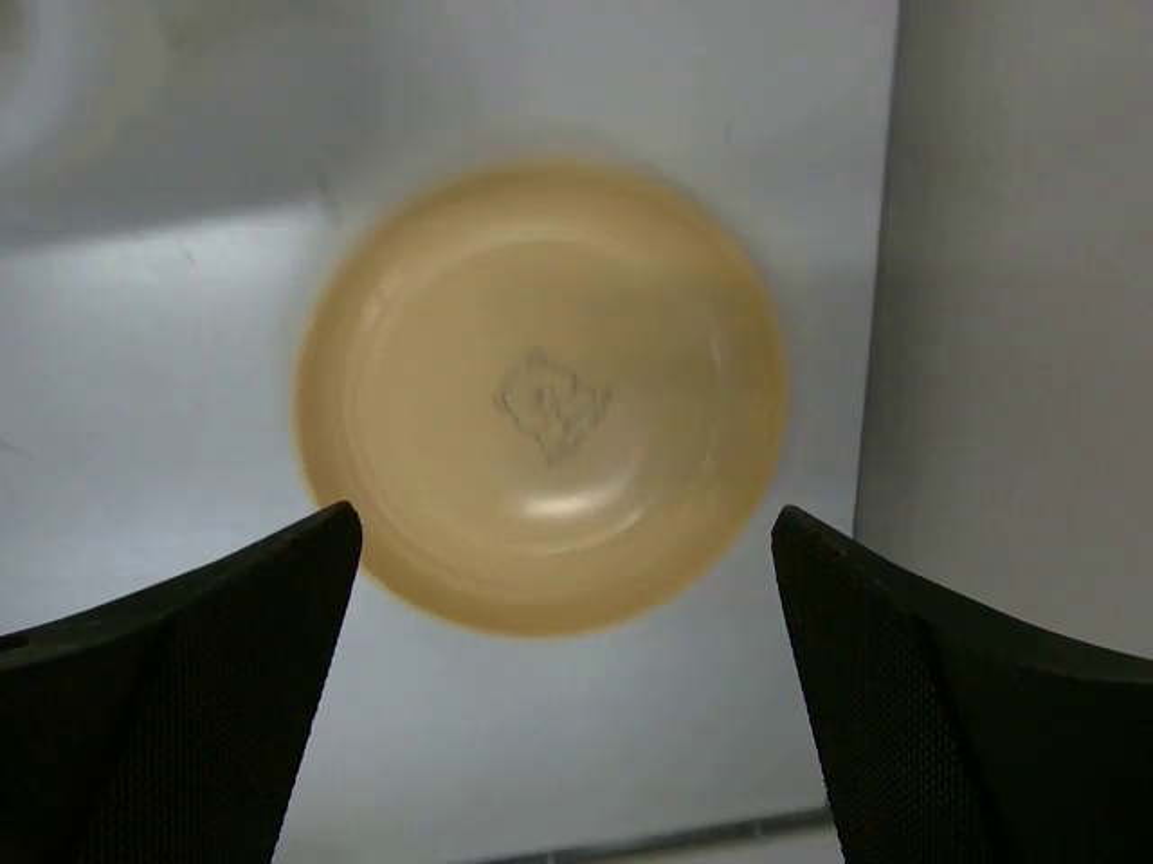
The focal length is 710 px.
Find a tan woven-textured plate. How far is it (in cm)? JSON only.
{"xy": [543, 369], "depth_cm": 30.1}
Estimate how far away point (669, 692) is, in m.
0.361
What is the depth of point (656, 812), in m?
0.383
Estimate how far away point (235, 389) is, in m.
0.284
